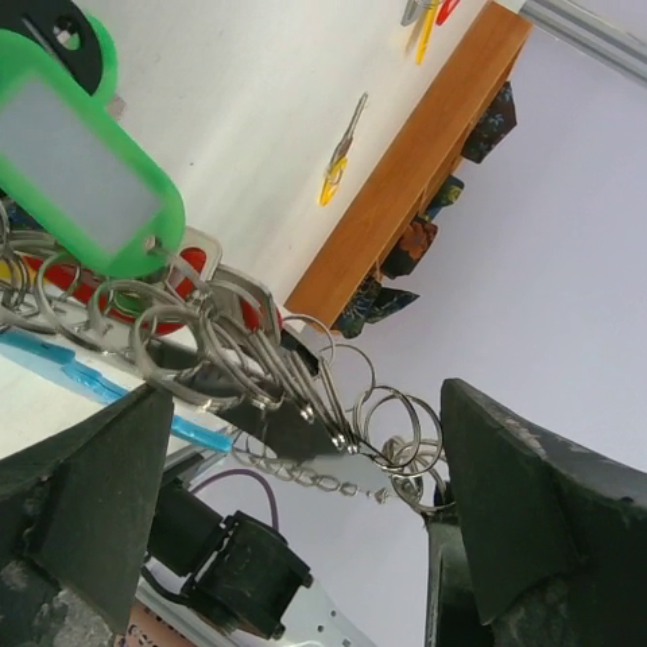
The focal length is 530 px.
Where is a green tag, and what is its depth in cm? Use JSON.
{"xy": [0, 100], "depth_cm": 8.6}
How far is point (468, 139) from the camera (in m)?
0.575
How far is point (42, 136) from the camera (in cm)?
9.0
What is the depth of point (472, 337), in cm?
74.5
